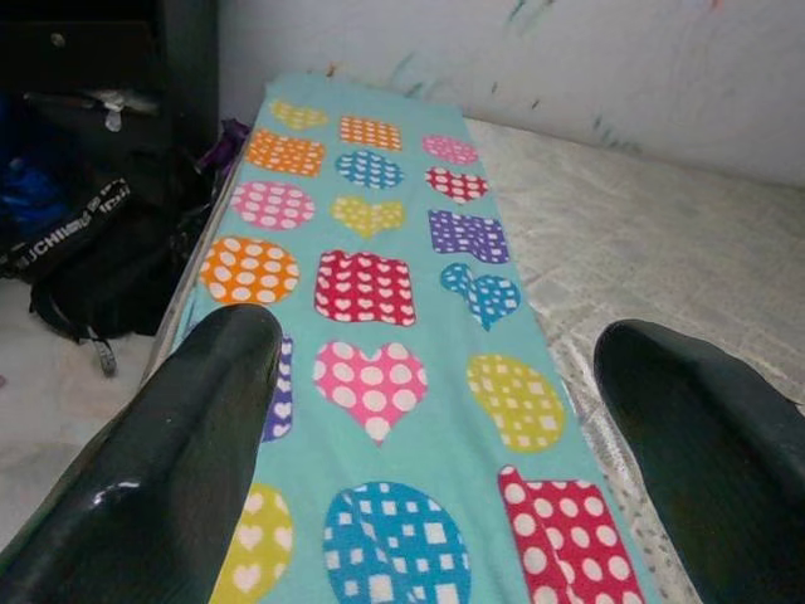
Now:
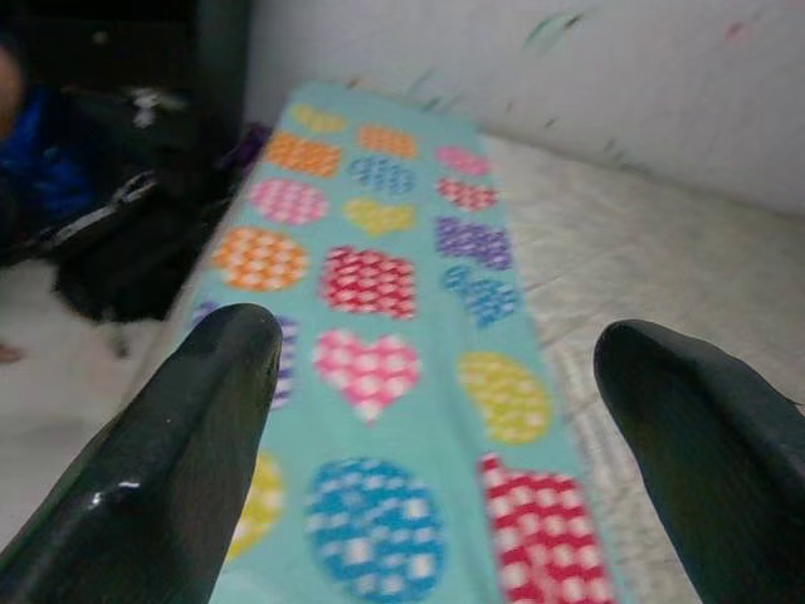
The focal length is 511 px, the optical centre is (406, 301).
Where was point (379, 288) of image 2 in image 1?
[376, 294]
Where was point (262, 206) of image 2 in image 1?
[245, 213]
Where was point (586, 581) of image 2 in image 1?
[619, 595]
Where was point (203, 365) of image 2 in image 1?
on the gripper
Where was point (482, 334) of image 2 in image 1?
[487, 334]
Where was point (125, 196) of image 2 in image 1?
[99, 207]
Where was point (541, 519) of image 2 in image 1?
[566, 532]
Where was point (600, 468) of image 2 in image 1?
[619, 470]
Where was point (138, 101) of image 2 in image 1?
[107, 104]
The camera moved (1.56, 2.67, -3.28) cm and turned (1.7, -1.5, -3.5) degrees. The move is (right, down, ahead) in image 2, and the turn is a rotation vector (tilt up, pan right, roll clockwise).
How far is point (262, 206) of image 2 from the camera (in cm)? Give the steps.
Match in image 1: (245, 213)
Lens distortion: small
Without the rotation = (245, 213) rotated by (-1.7, 1.5, 3.5) degrees = (265, 220)
Disparity in y = 220 − 206 = 14 px
Pixels from centre = 220 − 301 = -81 px
Depth = (focal length × move down − pixels from centre × move ahead) / disparity = (511 × 2.67 − (-81) × (-3.28)) / 14 = (1364.37 − 265.68) / 14 = 1098.69 / 14 = 78.5 cm
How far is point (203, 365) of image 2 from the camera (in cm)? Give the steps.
Match in image 1: it moves with the camera, so can't triangulate
Depth by eye ≈ 7.4 cm
